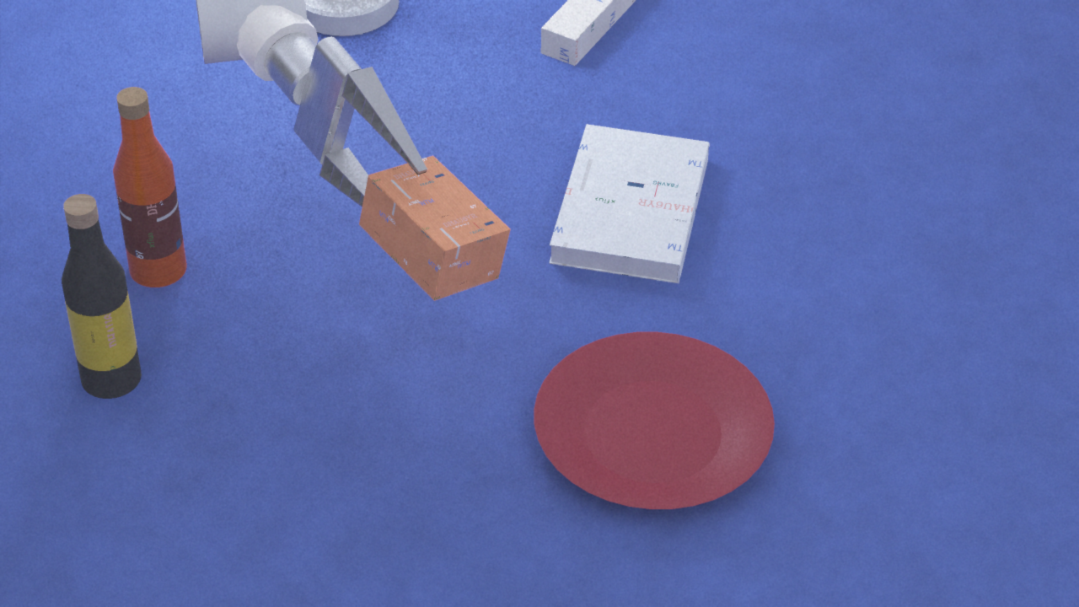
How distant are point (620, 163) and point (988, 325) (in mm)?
435

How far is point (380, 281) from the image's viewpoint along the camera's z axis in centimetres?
224.1

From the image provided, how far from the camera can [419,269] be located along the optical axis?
6.684ft

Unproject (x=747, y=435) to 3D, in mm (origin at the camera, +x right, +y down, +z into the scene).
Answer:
(202, 128, 2074)

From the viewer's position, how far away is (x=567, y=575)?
77.38 inches

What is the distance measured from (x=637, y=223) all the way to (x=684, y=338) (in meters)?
0.173

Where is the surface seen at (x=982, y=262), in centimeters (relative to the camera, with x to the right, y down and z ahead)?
(47.2, -4.4, 227.5)

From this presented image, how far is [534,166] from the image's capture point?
2.376 meters

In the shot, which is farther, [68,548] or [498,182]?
[498,182]

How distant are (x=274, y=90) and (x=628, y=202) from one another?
0.458 m

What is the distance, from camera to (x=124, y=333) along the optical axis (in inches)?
81.46

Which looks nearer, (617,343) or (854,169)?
(617,343)

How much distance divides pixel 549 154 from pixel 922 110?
43.9cm

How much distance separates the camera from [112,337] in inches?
81.11

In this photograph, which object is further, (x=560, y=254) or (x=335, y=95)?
(x=560, y=254)

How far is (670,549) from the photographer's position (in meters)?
1.989

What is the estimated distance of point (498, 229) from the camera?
2.037m
